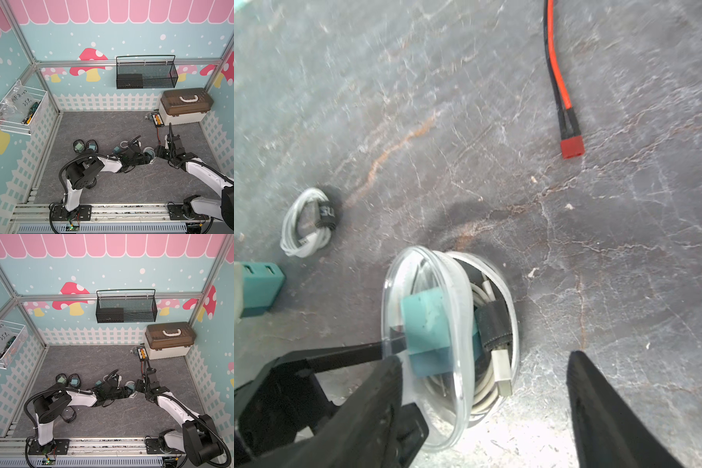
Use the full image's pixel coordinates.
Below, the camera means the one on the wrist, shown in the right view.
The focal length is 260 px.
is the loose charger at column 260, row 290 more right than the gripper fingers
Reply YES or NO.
NO
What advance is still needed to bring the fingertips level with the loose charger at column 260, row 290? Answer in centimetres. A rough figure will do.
About 14 cm
